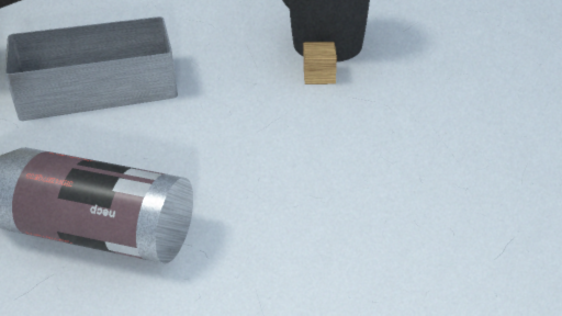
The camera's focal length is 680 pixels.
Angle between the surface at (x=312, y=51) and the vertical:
90 deg
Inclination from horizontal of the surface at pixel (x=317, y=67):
90 deg
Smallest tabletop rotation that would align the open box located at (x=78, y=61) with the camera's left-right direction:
14 deg
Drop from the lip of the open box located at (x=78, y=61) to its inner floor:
5.1 centimetres
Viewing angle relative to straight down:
50 deg
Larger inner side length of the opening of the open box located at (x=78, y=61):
14.8 centimetres
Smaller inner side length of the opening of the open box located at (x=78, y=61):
7.4 centimetres
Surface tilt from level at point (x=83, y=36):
90 deg
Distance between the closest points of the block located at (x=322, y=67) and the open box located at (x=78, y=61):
13.1 centimetres
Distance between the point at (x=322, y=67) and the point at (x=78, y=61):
25.8 centimetres
